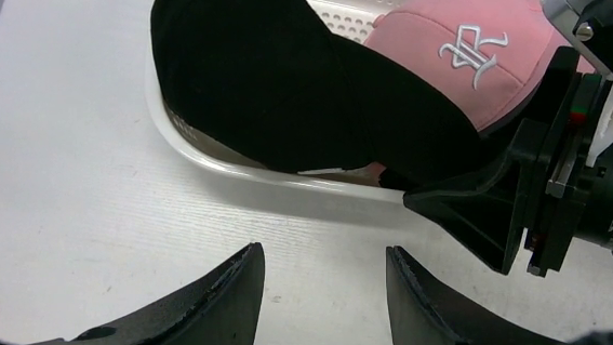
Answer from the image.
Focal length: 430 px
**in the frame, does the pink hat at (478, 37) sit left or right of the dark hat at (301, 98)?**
right

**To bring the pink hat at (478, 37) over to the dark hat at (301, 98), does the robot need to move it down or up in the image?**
down

